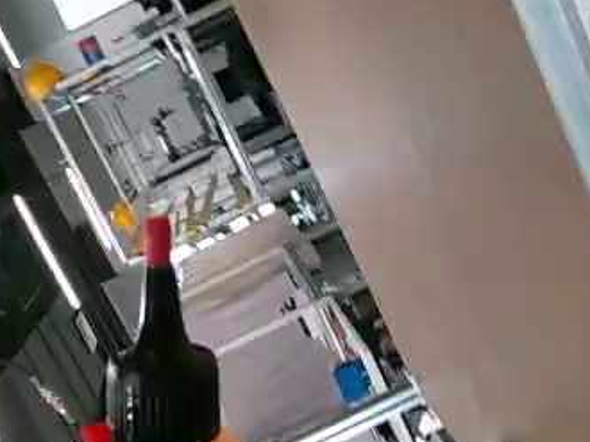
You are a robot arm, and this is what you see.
Judging from the image, how far is pixel (556,437) from pixel (431,142) in cm?
Answer:
27.7 centimeters
Range to pixel (556,437) in cm?
Answer:
61.3 centimeters
is pixel (320,153) nearer to camera compared to pixel (406,387)
Yes or no?
Answer:
Yes
How far into the scene is pixel (426,154), counting from the camera in cm?
Answer:
58.1 centimeters
